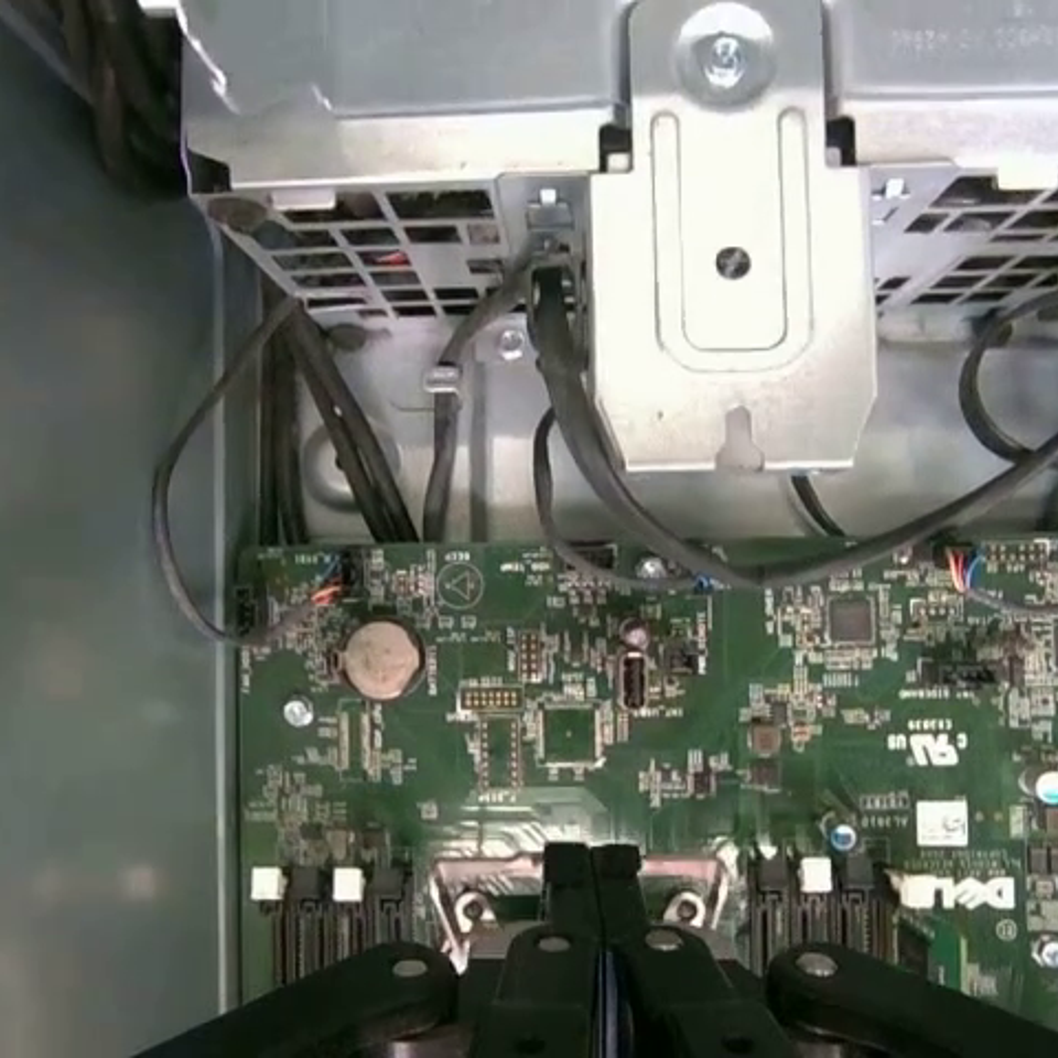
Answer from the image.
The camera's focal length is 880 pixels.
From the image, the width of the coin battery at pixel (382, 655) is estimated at 2.2 cm.
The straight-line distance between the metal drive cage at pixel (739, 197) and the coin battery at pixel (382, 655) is 13.9 cm.
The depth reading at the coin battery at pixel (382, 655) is 22.7 cm.
